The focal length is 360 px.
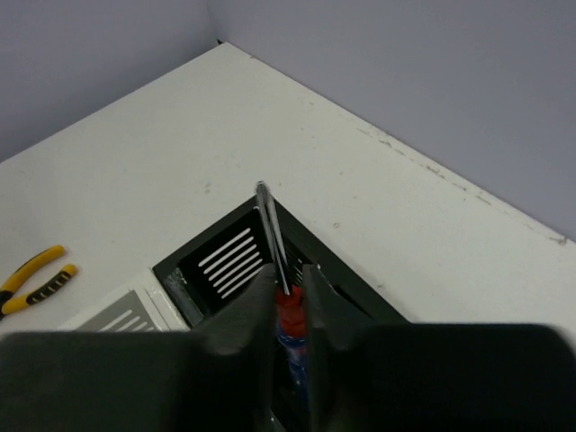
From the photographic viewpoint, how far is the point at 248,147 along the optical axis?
512 mm

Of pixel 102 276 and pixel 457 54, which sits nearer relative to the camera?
pixel 457 54

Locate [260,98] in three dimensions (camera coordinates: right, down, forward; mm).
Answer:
(-52, -196, 577)

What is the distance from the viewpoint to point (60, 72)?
569 mm

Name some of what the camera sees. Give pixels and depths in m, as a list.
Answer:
- red-and-blue handle [288, 310]: 0.143 m

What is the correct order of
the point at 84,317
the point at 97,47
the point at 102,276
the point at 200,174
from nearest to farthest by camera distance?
the point at 84,317 → the point at 102,276 → the point at 200,174 → the point at 97,47

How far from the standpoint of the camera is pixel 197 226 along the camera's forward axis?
43.5 centimetres

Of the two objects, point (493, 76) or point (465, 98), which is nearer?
point (493, 76)

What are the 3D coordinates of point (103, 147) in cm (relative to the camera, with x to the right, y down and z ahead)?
(-29.6, -11.2, 55.1)

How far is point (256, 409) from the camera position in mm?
71

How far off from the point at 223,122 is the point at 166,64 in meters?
0.235

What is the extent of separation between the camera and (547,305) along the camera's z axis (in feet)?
1.102

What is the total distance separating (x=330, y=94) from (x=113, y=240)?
37.2 cm

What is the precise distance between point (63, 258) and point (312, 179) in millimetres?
326

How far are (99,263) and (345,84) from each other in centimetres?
40.3

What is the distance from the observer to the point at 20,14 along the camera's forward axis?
0.504m

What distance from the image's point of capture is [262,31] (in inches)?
23.14

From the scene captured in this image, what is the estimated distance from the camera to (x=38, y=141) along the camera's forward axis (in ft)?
1.958
